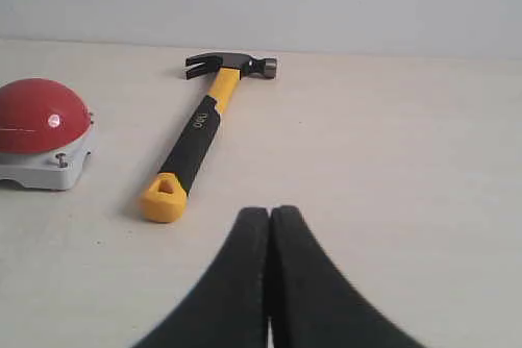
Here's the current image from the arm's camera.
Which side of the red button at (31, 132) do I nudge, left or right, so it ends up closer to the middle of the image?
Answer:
Left.
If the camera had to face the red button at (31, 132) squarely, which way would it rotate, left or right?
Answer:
Left.
